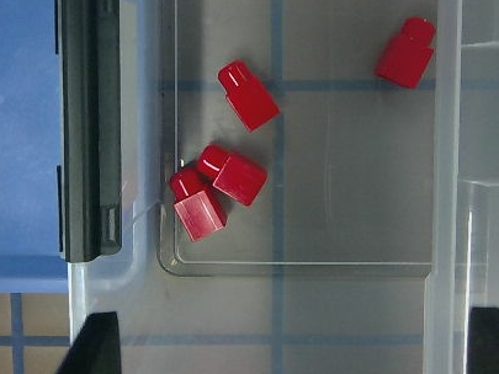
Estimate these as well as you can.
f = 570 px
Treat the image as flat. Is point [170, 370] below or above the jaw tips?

below

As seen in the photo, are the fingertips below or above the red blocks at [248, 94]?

below

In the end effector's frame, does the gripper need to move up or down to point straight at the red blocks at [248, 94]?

up

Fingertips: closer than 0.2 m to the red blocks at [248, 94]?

no

